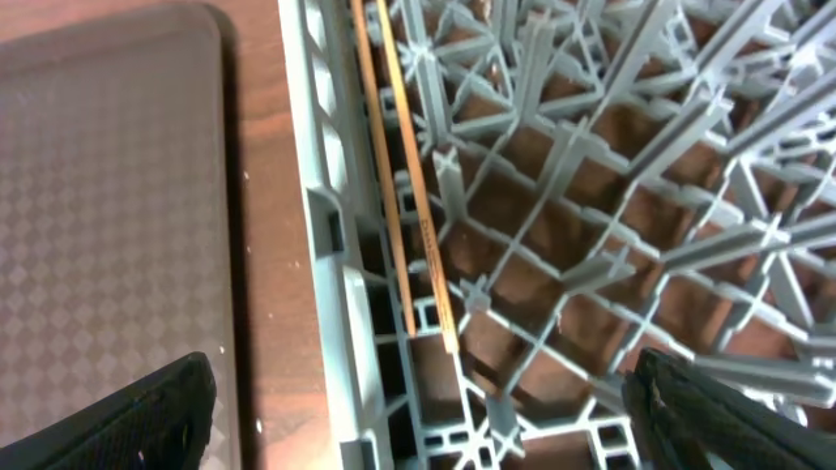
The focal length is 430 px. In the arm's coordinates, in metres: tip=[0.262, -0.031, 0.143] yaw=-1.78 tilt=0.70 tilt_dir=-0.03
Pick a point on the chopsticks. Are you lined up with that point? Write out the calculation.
Chopsticks: pixel (421, 199)
Spot straight below the gripper: (453, 362)
Gap right in the image ≈ -0.016 m
Gap up in the image ≈ 0.091 m
Image right, in the arm's axes = (cos(yaw), sin(yaw)) = (cos(-1.78), sin(-1.78)) = (-0.208, -0.978)
Image up, in the arm's axes = (-sin(yaw), cos(yaw)) = (0.978, -0.208)
Move = gap right × image right + gap up × image up = -0.016 × (-0.208, -0.978) + 0.091 × (0.978, -0.208) = (0.092, -0.003) m
New position = tip + move = (0.262, -0.031) + (0.092, -0.003) = (0.354, -0.034) m
Length of the move = √(0.092² + (-0.003)²) = 0.092 m
Lined up (within 0.02 m)? 0.092 ≥ 0.02, so no
